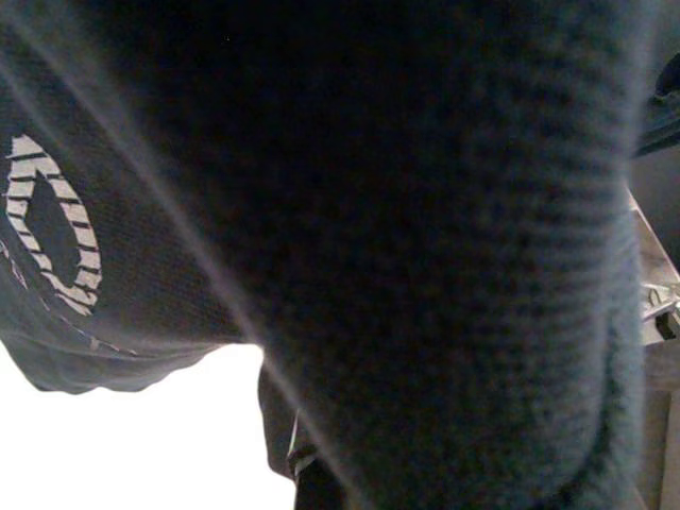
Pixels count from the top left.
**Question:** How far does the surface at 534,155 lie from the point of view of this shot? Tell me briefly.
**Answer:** Roughly 2.5 in.

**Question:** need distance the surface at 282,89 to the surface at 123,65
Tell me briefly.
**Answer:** roughly 1.1 in

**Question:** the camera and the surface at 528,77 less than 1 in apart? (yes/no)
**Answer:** no

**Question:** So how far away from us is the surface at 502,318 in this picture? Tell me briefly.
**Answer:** That's 2.6 in.

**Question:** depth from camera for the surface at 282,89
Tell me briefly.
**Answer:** Roughly 2.6 in from the viewpoint.

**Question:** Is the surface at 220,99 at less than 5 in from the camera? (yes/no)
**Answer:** yes

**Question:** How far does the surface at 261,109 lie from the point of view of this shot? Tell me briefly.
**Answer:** Its depth is about 2.6 in.

